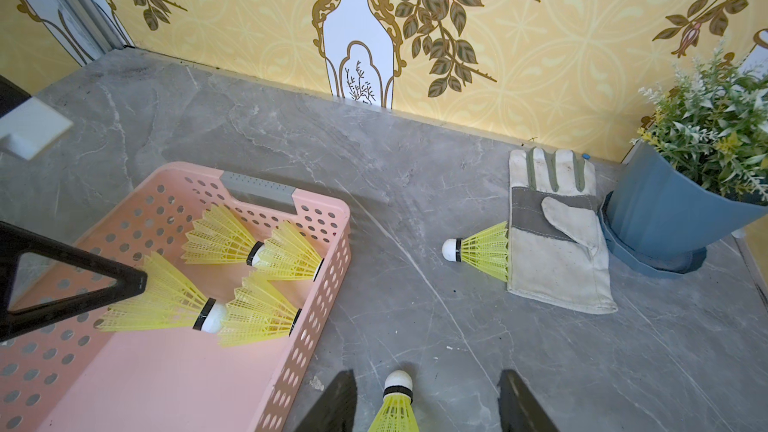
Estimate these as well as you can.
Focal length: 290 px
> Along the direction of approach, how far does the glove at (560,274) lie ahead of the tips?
~0.236 meters
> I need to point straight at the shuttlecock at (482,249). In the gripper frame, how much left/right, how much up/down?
right: 0.068 meters and down: 0.089 meters
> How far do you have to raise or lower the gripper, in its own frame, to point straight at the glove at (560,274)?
down: 0.131 meters
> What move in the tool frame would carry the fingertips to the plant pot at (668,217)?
right: 0.273 meters, down: 0.053 meters and forward: 0.231 meters
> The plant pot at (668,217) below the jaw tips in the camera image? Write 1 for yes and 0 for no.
0
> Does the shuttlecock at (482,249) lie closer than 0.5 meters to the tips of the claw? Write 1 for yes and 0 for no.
1
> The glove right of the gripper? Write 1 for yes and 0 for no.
1
